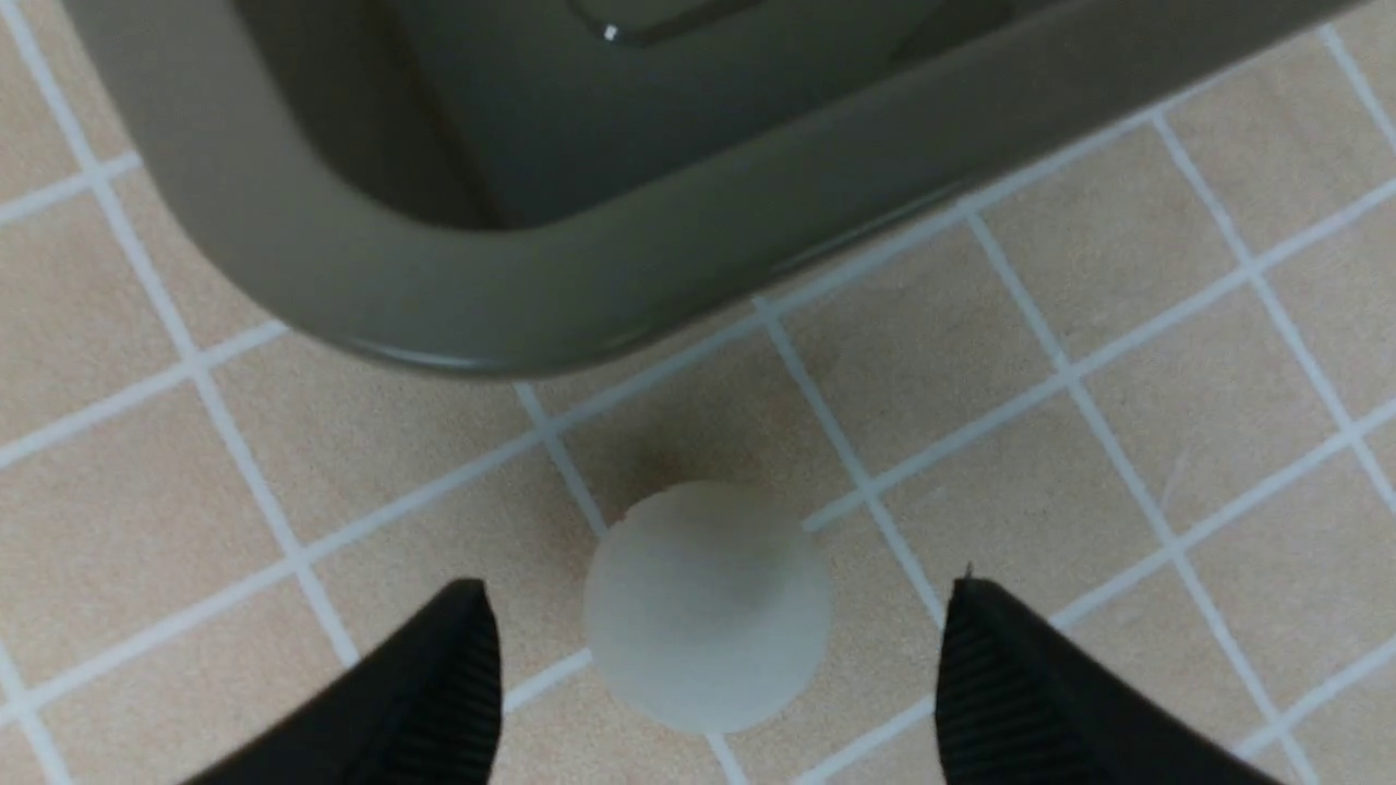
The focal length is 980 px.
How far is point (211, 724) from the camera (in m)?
0.165
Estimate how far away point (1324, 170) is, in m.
0.215
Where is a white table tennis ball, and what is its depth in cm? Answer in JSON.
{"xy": [705, 601], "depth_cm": 14.6}
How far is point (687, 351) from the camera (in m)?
0.188
